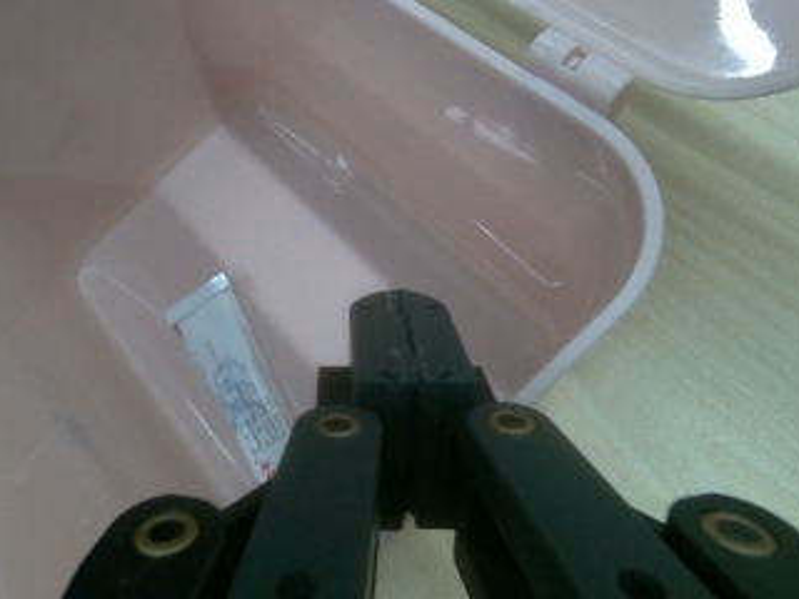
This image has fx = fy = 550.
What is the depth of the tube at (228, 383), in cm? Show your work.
Physical span ≈ 2.5 cm
Opposite edges: (212, 393), (260, 366)
Span in pixels = √((260 - 212)² + (393 - 366)²) = 55 px
Depth = focal length × physical span / span in pixels = 550 × 2.5 / 55 = 25.0 cm
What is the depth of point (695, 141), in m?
0.222
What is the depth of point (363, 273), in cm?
24.2
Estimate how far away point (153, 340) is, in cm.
26.0
